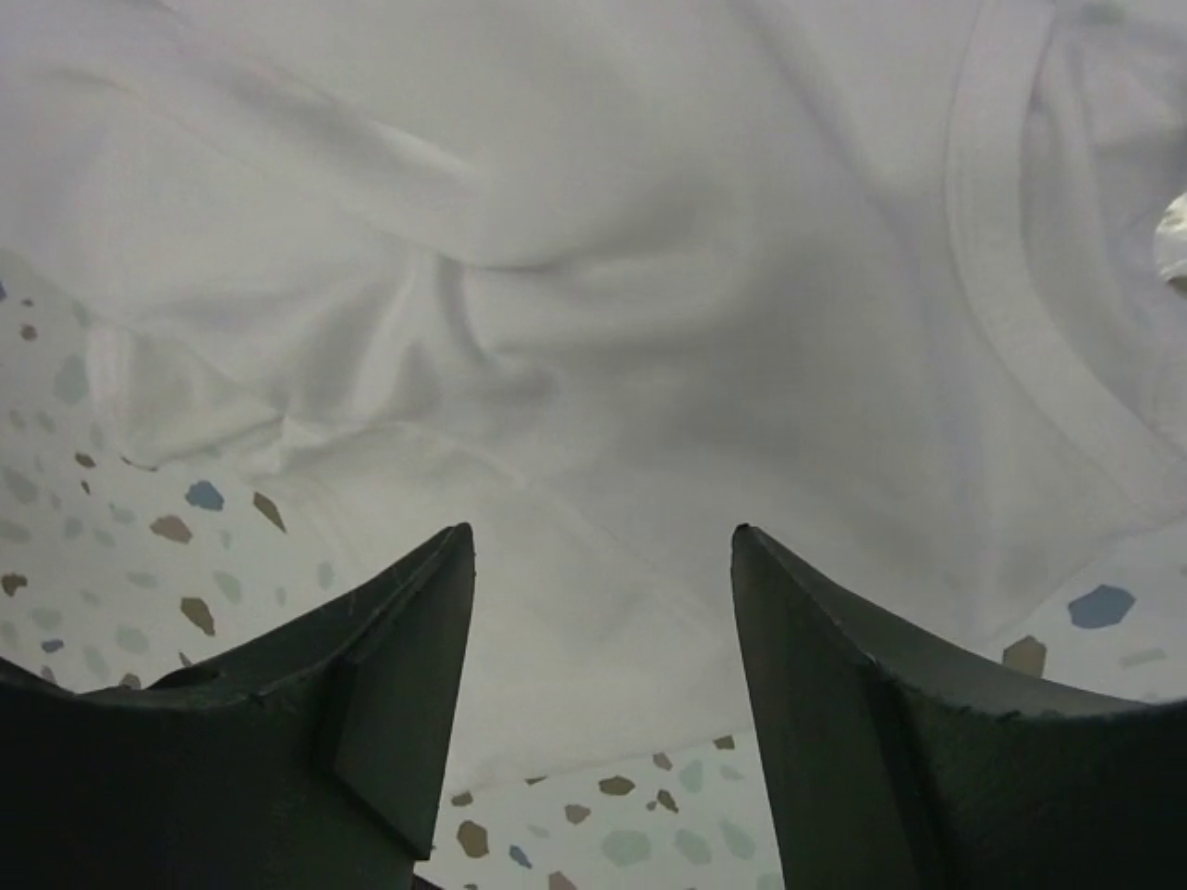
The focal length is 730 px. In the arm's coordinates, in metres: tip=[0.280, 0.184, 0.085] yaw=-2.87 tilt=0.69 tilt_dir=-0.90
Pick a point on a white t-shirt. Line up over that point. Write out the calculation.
White t-shirt: at (607, 282)
Spot straight below the gripper: (681, 455)
Gap right in the image ≈ -0.022 m
Gap up in the image ≈ 0.051 m
Image right, in the arm's axes = (cos(yaw), sin(yaw)) = (cos(-2.87), sin(-2.87)) = (-0.963, -0.268)
Image up, in the arm's axes = (-sin(yaw), cos(yaw)) = (0.268, -0.963)
Move = gap right × image right + gap up × image up = -0.022 × (-0.963, -0.268) + 0.051 × (0.268, -0.963) = (0.035, -0.043) m
Target = tip + move = (0.280, 0.184) + (0.035, -0.043) = (0.315, 0.141) m
Distance to move = √(0.035² + (-0.043)²) = 0.055 m
Lined up before the move (within 0.02 m)? 0.055 ≥ 0.02, so no
